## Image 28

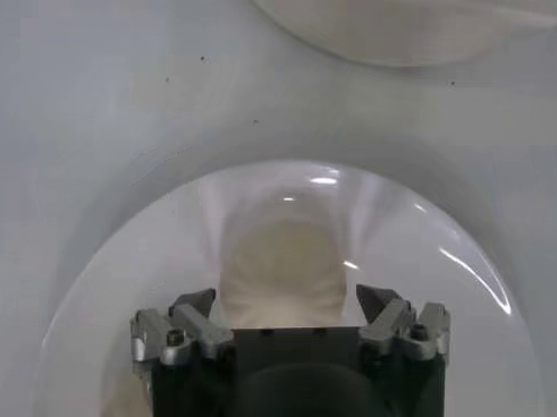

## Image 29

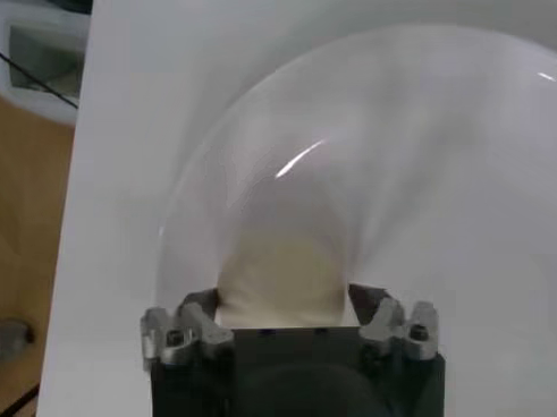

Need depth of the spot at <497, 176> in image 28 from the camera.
284 millimetres
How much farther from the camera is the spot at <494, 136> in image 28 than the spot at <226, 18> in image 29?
43 millimetres
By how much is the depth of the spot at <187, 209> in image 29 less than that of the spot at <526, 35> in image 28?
72 millimetres
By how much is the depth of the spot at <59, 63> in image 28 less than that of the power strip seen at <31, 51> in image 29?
545 millimetres
